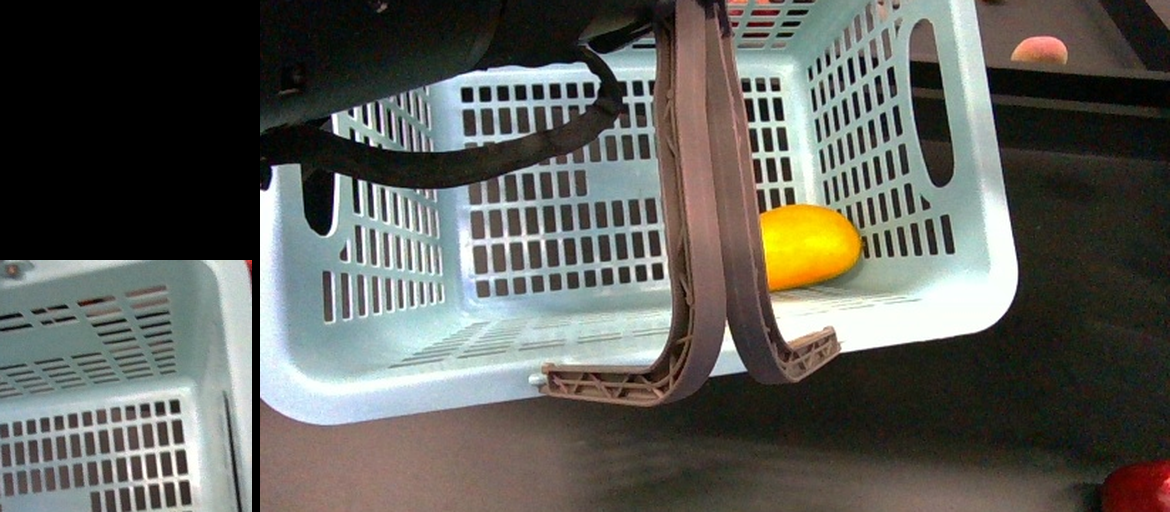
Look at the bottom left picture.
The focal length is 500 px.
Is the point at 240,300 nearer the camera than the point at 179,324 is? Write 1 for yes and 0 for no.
1

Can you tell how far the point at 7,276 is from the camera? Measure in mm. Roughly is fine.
Close to 280 mm.

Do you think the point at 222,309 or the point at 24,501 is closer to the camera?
The nearer one is the point at 222,309.

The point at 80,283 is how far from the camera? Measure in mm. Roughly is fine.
I'd say 283 mm.

